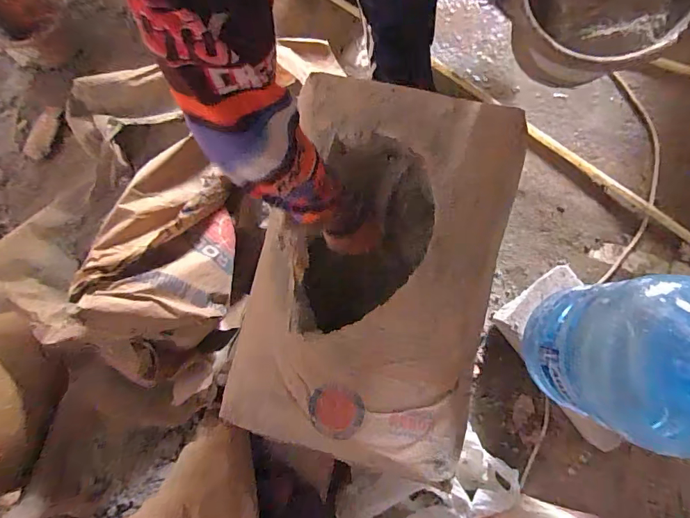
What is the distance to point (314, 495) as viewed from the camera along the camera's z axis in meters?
0.870

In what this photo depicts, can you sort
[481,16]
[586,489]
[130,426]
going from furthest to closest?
[481,16] > [586,489] > [130,426]

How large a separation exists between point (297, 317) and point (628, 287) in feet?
1.648

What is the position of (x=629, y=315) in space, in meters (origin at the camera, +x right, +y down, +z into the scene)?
(0.423, 0.084, 0.627)

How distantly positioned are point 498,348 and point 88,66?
1.737m

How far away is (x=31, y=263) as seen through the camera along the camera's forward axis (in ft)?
2.631

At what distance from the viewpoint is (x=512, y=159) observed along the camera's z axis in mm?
656

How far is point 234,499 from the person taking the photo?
74.6cm

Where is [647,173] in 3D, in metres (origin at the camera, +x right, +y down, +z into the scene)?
(0.784, -0.220, 1.093)

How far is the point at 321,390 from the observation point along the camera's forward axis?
2.005 feet

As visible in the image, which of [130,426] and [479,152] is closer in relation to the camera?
[479,152]

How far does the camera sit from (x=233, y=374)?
66.8 centimetres

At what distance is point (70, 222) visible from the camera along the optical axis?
0.801 metres

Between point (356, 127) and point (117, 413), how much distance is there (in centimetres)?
75.4

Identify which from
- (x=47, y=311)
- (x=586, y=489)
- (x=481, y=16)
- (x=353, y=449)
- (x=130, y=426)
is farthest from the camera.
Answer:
(x=481, y=16)

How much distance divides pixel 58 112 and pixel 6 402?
1.078 meters

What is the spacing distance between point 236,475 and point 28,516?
0.421 metres

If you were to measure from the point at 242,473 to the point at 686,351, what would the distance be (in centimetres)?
73.4

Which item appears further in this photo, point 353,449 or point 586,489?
point 586,489

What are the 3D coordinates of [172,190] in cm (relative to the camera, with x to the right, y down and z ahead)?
(-29.9, -11.8, 73.0)

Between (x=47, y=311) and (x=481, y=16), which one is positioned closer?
(x=47, y=311)

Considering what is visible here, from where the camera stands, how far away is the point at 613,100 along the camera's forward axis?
1132 mm

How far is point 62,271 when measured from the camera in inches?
32.23
